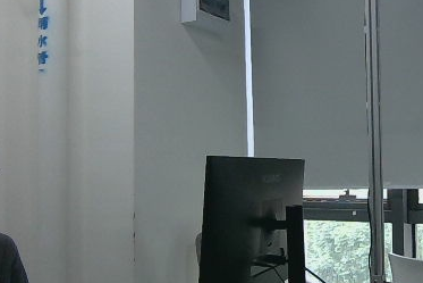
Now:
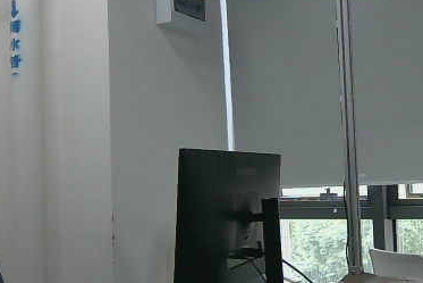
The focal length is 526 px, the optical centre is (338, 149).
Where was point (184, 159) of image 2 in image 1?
[211, 167]
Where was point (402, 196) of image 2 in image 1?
[422, 200]
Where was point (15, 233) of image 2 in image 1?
[38, 228]
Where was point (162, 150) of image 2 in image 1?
[184, 149]
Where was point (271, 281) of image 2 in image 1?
out of view
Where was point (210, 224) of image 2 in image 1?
[235, 231]
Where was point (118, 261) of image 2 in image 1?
[138, 259]
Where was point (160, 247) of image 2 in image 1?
[180, 245]
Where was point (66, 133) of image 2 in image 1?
[90, 130]
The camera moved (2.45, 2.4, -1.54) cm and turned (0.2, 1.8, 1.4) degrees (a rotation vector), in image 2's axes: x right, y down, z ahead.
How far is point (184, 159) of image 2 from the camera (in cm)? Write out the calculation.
In image 1: (211, 167)
Lens distortion: small
Without the rotation = (211, 167) rotated by (-0.2, -1.8, -1.4) degrees = (194, 172)
Parallax in y = 172 − 159 = 13 px
Pixels from centre = 172 − 149 = 23 px
Depth = (focal length × move down − pixels from centre × move ahead) / parallax = (526 × 2.4 − 23 × (-1.54)) / 13 = (1262.4 − (-35.42)) / 13 = 1297.82 / 13 = 99.8 cm
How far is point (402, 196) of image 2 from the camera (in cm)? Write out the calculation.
In image 1: (422, 200)
Lens distortion: small
Without the rotation = (422, 200) rotated by (-0.2, -1.8, -1.4) degrees = (406, 200)
Parallax in x = 406 − 402 = 4 px, too small to triangulate
Depth by eye ≈ 295.4 cm
